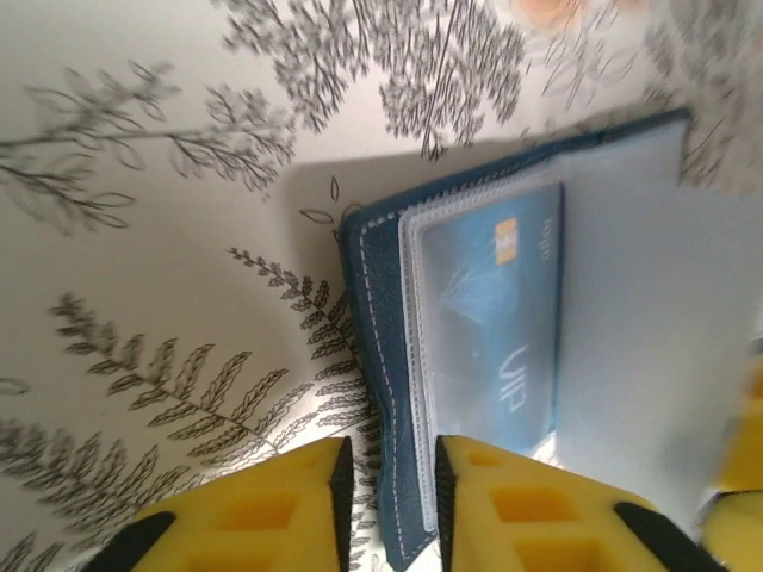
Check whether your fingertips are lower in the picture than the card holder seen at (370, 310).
Yes.
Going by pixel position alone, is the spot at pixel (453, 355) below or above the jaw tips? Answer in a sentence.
The spot at pixel (453, 355) appears above the jaw tips in the photo.
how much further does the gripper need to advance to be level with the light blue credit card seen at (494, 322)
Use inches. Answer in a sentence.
For the fingertips to be even with the light blue credit card seen at (494, 322), the arm must advance 1.2 in.
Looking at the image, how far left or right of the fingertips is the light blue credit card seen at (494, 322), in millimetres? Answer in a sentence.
The lateral offset of the light blue credit card seen at (494, 322) from the gripper fingertips is 25 mm right.
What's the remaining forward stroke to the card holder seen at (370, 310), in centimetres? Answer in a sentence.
For the fingertips to be even with the card holder seen at (370, 310), the arm must advance 1.5 cm.
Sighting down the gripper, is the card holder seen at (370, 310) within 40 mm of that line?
yes
